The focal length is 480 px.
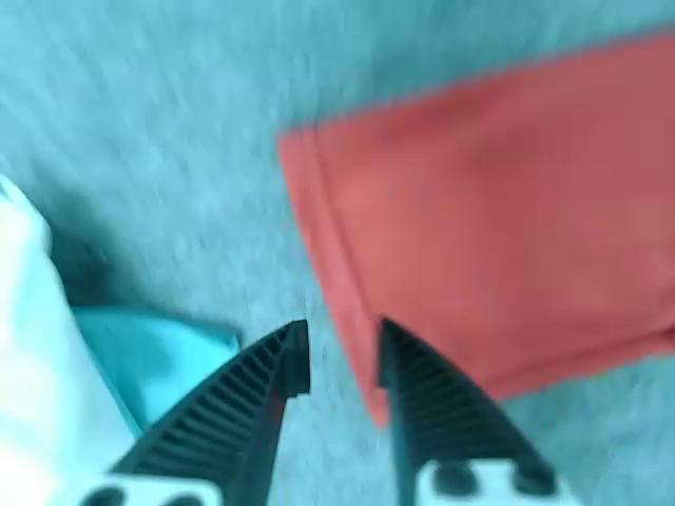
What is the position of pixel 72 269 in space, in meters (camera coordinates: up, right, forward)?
(-0.009, -0.110, 0.208)

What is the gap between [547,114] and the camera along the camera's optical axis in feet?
0.56

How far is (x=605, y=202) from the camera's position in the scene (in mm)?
182

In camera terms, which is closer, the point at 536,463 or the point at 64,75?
the point at 536,463

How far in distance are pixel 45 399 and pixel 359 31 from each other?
165 mm

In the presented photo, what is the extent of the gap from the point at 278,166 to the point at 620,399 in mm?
188

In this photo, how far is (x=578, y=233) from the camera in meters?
0.18

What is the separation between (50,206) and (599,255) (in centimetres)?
21.9

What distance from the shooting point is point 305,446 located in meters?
0.24

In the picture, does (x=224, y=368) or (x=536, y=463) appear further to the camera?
(x=224, y=368)

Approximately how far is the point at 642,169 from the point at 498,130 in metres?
0.06

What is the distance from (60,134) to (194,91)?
0.186 feet

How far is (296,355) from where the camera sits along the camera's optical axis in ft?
0.40

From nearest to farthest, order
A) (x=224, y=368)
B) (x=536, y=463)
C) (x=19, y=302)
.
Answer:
(x=536, y=463) → (x=224, y=368) → (x=19, y=302)

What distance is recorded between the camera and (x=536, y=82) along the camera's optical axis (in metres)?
0.17

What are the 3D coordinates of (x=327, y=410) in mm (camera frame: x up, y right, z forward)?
(-78, -1, 231)

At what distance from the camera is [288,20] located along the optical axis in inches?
6.77

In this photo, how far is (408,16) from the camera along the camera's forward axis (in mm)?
171

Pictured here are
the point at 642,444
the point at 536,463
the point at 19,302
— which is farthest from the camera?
the point at 642,444

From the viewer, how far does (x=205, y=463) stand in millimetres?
83

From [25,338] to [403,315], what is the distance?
13.5 centimetres

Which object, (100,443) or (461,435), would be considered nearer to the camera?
(461,435)

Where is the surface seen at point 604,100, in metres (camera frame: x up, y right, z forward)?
(0.052, 0.097, 0.169)
